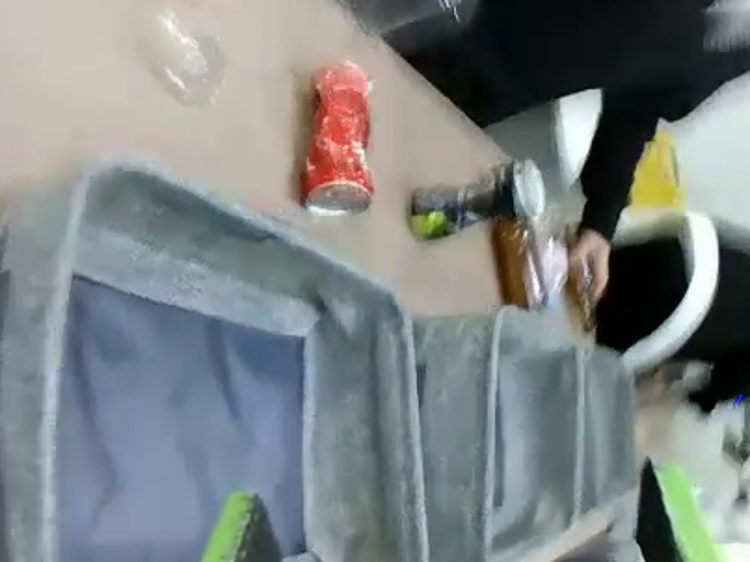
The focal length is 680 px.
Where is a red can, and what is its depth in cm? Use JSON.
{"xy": [337, 138], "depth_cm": 50.5}
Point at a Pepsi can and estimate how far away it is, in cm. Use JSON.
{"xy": [477, 201], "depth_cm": 63.4}
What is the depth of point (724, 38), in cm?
85.3
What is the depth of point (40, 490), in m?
0.211
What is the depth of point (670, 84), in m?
0.952
